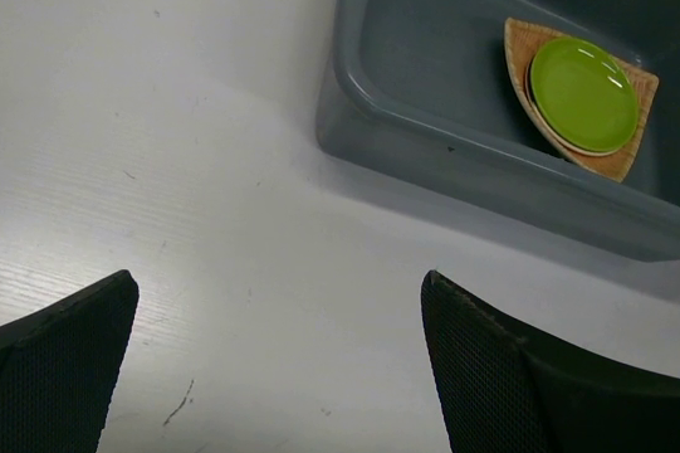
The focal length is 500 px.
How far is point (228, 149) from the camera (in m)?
0.46
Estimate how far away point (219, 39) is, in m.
0.49
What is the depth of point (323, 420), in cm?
41.9
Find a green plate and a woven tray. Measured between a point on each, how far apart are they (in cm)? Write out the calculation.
Green plate: at (585, 95), depth ≈ 58.7 cm
Woven tray: at (526, 38), depth ≈ 58.8 cm
Gap across the image ≈ 9.8 cm
Depth gap = 58.8 − 58.7 = 0.1 cm
Distance = √(gap across the image² + depth gap²) = √(9.8² + 0.1²) = 9.8 cm
